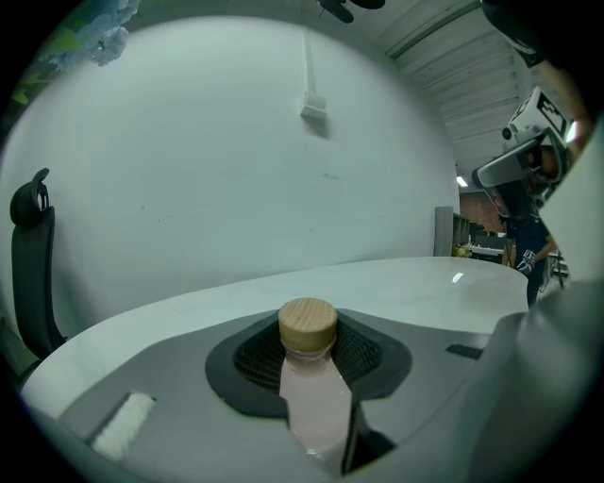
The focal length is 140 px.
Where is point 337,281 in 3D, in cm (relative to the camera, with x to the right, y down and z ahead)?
(9.0, 11.0, 37.0)

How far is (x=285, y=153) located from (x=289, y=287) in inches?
15.52

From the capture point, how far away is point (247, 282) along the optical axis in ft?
1.157

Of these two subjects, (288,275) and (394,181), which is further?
(394,181)

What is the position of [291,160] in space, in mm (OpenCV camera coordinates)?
(-40, -252, 411)

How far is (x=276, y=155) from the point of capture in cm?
39.3

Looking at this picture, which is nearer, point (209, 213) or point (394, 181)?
point (209, 213)

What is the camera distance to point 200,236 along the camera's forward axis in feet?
1.114

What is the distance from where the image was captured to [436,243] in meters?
0.799

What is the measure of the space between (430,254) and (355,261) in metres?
0.747

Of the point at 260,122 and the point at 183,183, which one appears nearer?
the point at 183,183

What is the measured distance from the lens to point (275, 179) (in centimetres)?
39.9

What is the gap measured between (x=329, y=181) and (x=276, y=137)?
0.227 meters

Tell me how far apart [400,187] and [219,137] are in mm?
789

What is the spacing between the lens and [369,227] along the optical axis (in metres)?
0.550

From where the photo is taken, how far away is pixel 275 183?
0.401m

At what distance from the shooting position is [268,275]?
41.9cm
